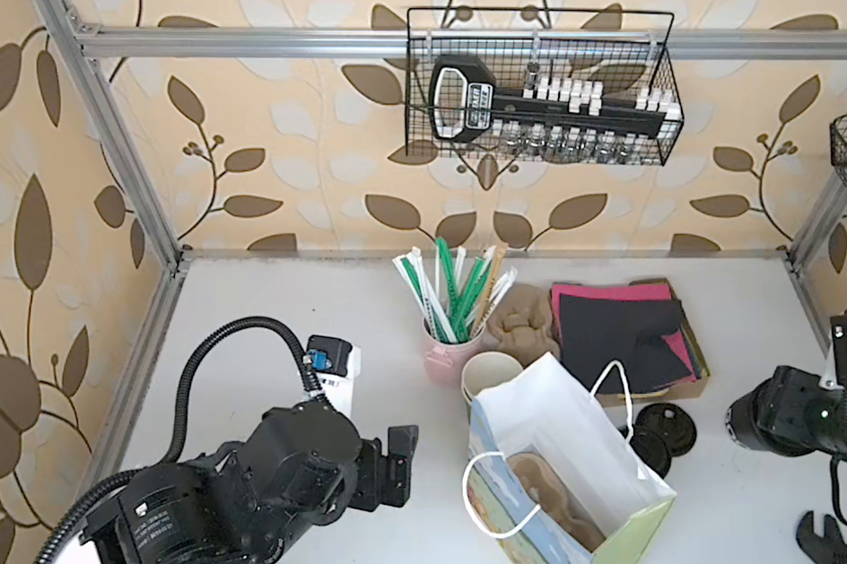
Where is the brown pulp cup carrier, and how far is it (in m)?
(545, 486), 0.905 m
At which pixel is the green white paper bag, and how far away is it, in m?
(573, 499), 0.876 m
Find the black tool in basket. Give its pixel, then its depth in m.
(464, 101), 0.857 m
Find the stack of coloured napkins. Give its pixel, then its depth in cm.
(614, 338), 101.9 cm
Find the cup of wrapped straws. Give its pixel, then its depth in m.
(453, 294), 0.990 m
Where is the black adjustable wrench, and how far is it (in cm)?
(842, 561), 85.8 cm
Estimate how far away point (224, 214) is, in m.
1.205
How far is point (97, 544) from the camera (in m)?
0.421
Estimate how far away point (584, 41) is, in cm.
91.2
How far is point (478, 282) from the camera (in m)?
0.967
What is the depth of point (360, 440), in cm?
46.3
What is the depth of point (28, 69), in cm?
87.0
